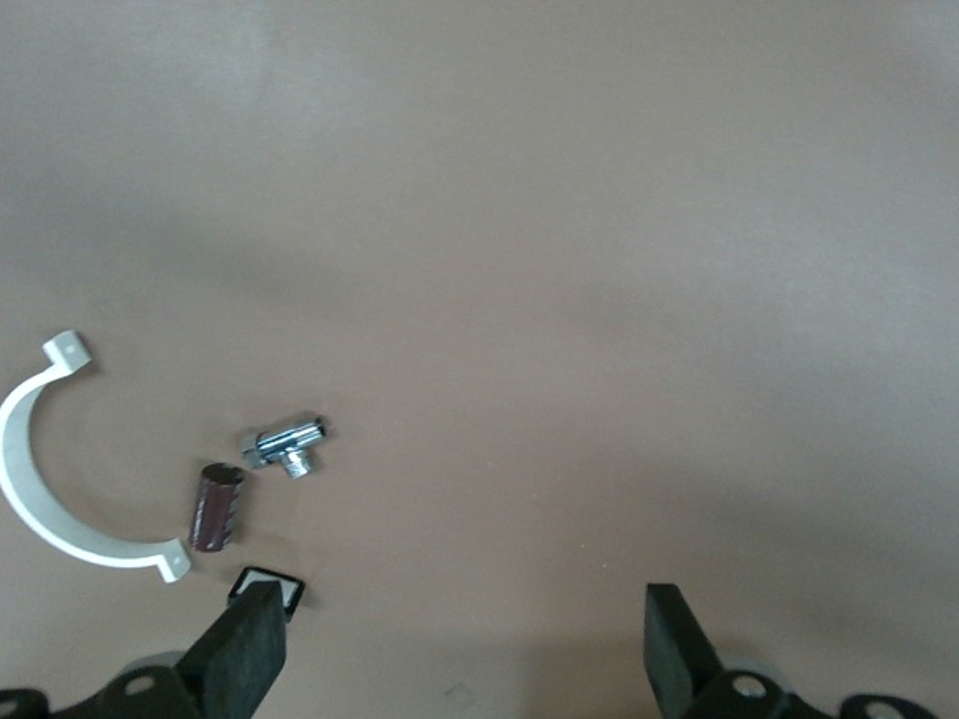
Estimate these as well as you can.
Looking down the gripper's axis, how far ahead of the tips is the brown cylinder, in mm? Format: JSON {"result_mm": 277}
Is the metal fitting left or right of the gripper, and by how much, in mm? Format: JSON Use signs: + is right. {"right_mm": -148}
Does the TCP fall short of the white curved clip after 100 millimetres along its heading? Format: JSON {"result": true}
sideways offset the white curved clip vs gripper
Measure in mm. Format: JSON Count right as positive. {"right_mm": -345}
